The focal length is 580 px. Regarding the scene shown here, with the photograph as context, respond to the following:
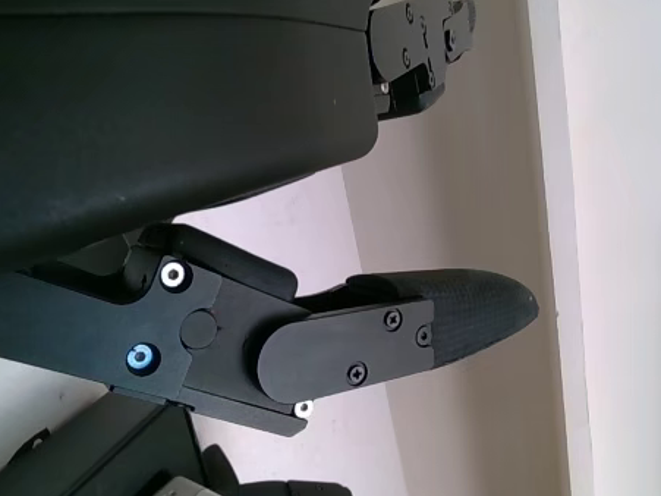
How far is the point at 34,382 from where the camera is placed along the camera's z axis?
7.63 inches

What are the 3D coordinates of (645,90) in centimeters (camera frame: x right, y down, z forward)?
(23.0, -11.5, 42.3)

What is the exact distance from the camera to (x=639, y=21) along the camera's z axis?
408 millimetres

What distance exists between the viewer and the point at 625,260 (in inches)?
18.56

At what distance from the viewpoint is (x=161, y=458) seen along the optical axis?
192 millimetres

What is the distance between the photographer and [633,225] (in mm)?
460

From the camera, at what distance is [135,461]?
180 mm

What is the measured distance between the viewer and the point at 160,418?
19.5cm

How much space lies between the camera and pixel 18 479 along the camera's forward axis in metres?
0.169

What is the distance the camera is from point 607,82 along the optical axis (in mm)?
427
